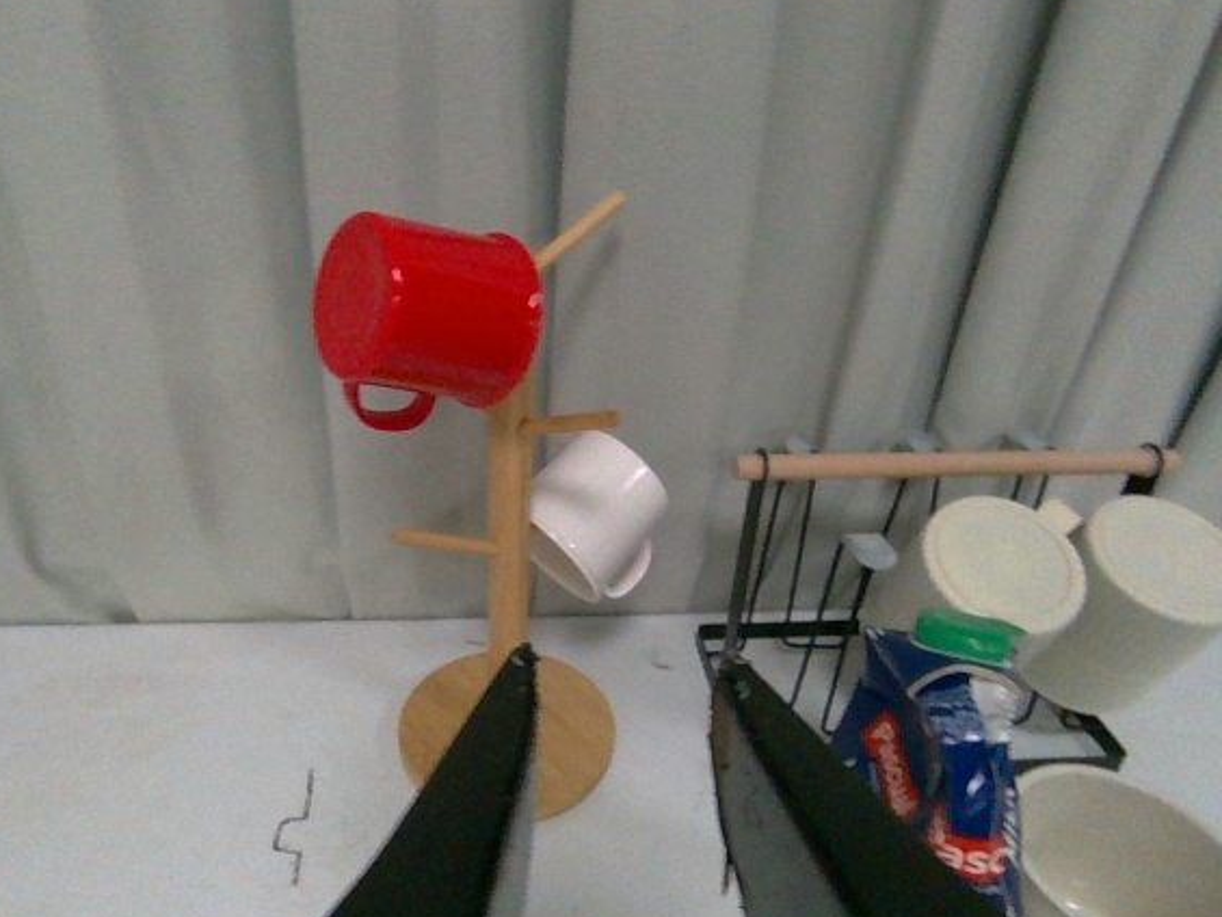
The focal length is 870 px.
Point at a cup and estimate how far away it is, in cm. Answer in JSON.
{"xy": [600, 502], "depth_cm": 44.0}
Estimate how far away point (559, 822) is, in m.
0.454
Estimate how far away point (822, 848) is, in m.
0.073
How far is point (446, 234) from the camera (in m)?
0.331
